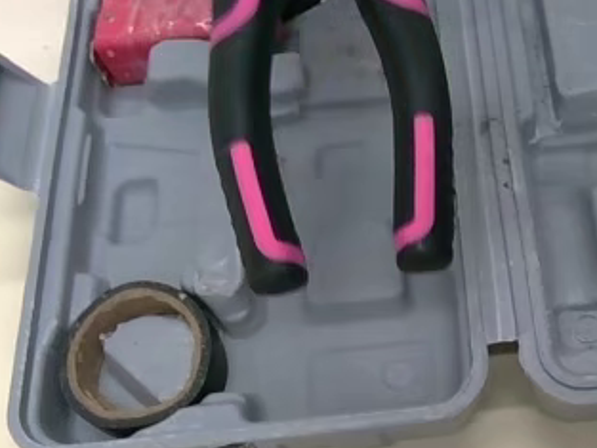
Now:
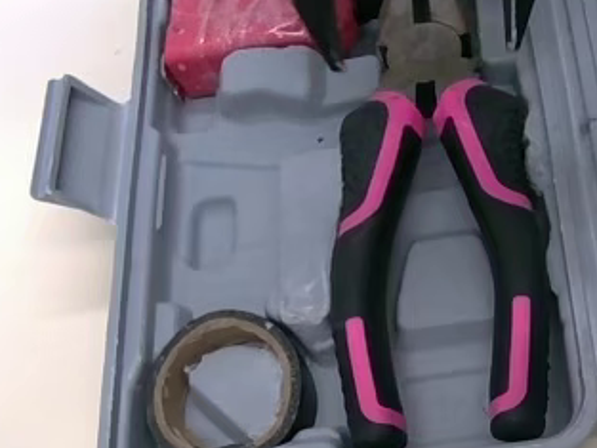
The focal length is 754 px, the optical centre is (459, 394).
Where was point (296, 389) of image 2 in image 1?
[206, 356]
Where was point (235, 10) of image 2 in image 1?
[164, 3]
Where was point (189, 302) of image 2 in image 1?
[107, 273]
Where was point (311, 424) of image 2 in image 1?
[220, 389]
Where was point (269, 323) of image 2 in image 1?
[183, 294]
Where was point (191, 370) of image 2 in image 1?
[106, 338]
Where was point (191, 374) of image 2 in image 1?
[106, 341]
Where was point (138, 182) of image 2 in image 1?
[61, 158]
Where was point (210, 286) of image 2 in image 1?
[129, 260]
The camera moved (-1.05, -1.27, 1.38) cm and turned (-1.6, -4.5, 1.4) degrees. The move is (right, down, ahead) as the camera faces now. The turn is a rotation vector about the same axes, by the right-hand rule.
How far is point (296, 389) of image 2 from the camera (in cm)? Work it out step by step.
In image 1: (206, 356)
Lens distortion: small
Corrected for the turn = (206, 356) rotated by (1.6, 4.5, -1.4) degrees = (269, 341)
Shift in y = 341 − 389 = -48 px
Pixels from centre = 341 − 394 = -53 px
Depth = (focal length × move down − pixels from centre × move ahead) ÷ shift = (754 × (-1.27) − (-53) × 1.38) ÷ (-48) = (-957.58 − (-73.14)) ÷ (-48) = -884.44 ÷ (-48) = 18.4 cm
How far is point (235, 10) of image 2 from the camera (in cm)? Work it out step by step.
In image 1: (164, 3)
Lens distortion: too large to triangulate
Depth by eye ≈ 22.2 cm
